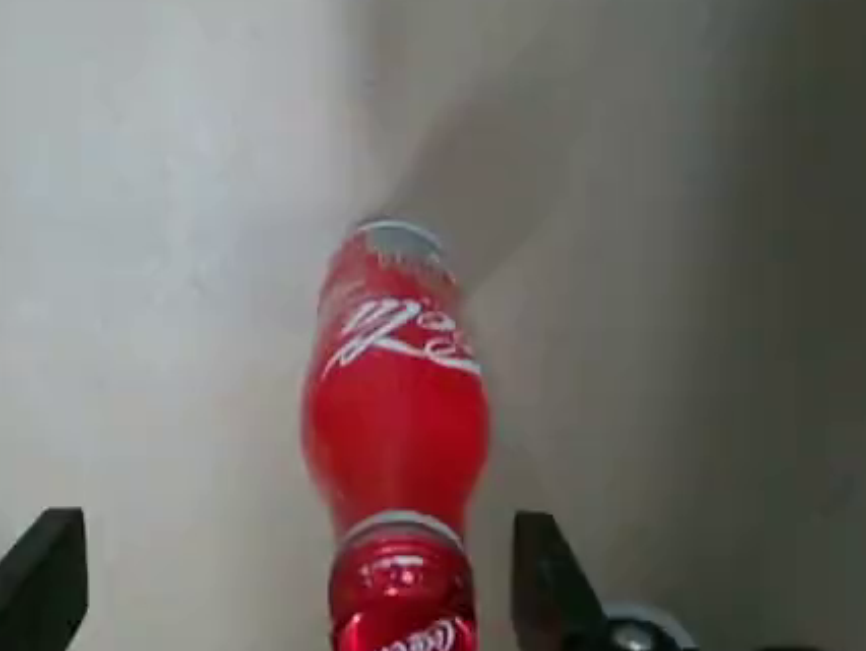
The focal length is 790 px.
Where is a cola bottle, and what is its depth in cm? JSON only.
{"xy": [391, 387], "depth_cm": 19.8}
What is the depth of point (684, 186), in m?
0.298
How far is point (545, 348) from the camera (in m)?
0.323
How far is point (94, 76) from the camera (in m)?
0.295
